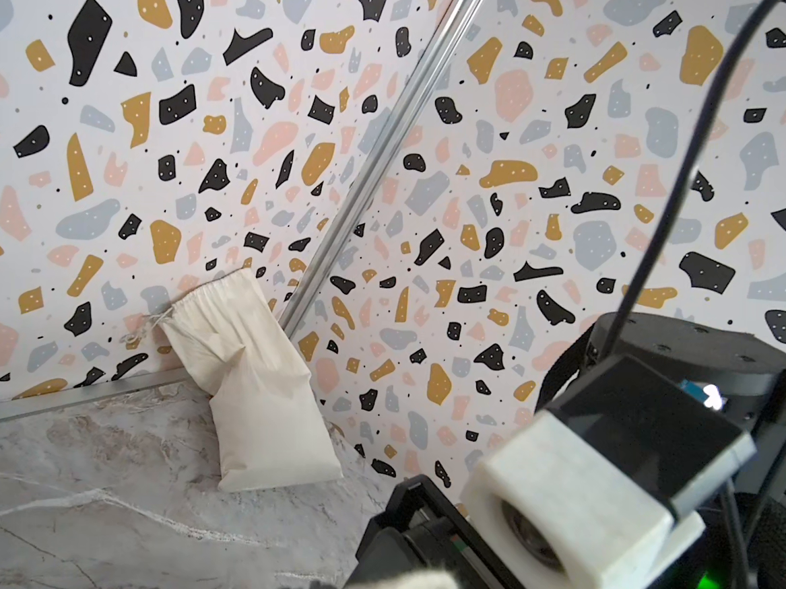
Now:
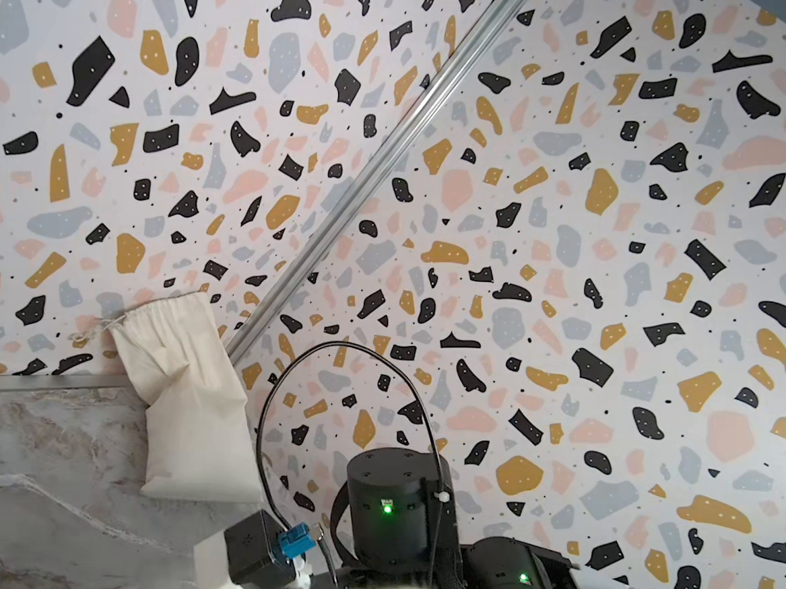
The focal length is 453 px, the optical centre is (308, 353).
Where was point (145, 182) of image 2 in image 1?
[169, 159]
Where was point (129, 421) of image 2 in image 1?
[194, 415]
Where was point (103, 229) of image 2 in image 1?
[134, 220]
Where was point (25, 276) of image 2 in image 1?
[66, 285]
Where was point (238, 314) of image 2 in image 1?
[286, 284]
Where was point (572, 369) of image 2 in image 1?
[680, 279]
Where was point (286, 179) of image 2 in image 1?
[317, 125]
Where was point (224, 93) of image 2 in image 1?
[237, 36]
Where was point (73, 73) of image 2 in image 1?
[70, 46]
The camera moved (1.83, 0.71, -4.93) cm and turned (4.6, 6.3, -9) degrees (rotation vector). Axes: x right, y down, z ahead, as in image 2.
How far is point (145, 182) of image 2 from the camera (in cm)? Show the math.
Match in image 1: (169, 159)
Lens distortion: small, but non-square pixels can throw off triangulation
Estimated depth ≈ 51.3 cm
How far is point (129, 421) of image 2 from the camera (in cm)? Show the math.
Match in image 1: (194, 415)
Lens distortion: small
Corrected for the turn = (194, 415) rotated by (-4.6, -6.3, 9) degrees = (126, 432)
Shift in y = 432 − 421 = 11 px
Pixels from centre = 432 − 353 = 79 px
Depth = (focal length × move down − pixels from centre × move ahead) ÷ shift = (453 × 0.71 − 79 × (-4.93)) ÷ 11 = (321.63 − (-389.47)) ÷ 11 = 711.1 ÷ 11 = 64.6 cm
